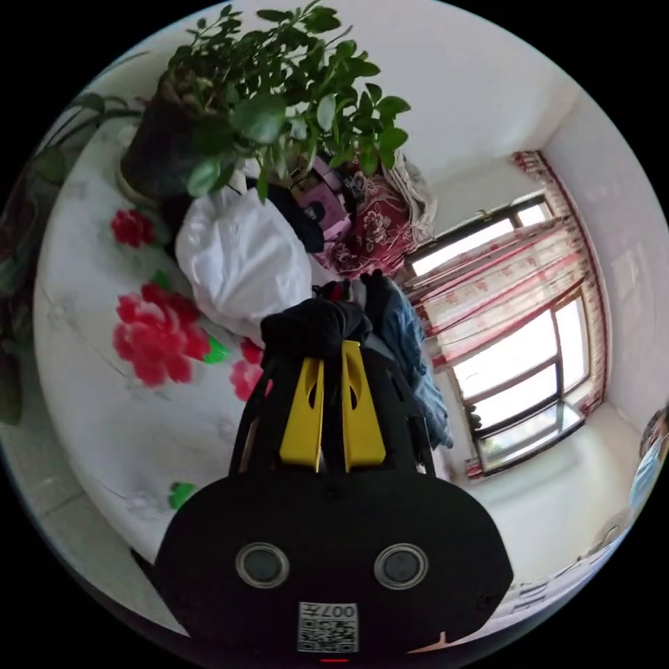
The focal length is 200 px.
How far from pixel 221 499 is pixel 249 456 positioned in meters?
0.02

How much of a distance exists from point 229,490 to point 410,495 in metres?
0.05

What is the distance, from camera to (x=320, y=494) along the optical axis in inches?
1.78

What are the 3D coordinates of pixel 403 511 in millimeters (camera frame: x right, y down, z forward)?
(19, 47, 40)

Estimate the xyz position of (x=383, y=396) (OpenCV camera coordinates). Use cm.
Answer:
(2.1, 2.5, 8.3)

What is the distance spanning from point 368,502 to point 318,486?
1.5 centimetres

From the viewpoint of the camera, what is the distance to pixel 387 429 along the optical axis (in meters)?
0.07

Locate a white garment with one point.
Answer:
(237, 258)

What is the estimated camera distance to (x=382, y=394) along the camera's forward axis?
0.08 m

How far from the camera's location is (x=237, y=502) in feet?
0.13

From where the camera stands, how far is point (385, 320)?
2.508 feet

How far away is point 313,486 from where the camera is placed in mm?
47

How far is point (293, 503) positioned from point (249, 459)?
2.5 cm

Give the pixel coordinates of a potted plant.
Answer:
(272, 98)

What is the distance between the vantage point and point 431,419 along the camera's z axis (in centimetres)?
70.7

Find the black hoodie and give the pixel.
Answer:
(313,326)

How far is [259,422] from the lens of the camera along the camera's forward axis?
0.07m
